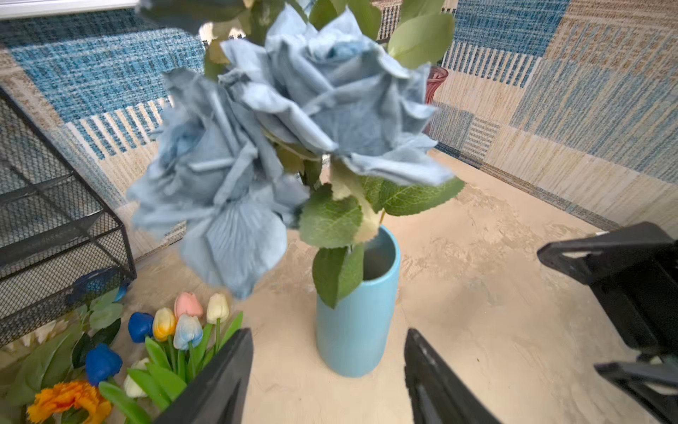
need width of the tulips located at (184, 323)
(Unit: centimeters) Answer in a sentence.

It's about 3.7 cm across.

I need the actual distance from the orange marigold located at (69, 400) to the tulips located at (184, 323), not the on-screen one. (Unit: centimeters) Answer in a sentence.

It's about 13.1 cm.

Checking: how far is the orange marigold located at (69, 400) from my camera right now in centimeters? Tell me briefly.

Somewhere near 28.1 cm.

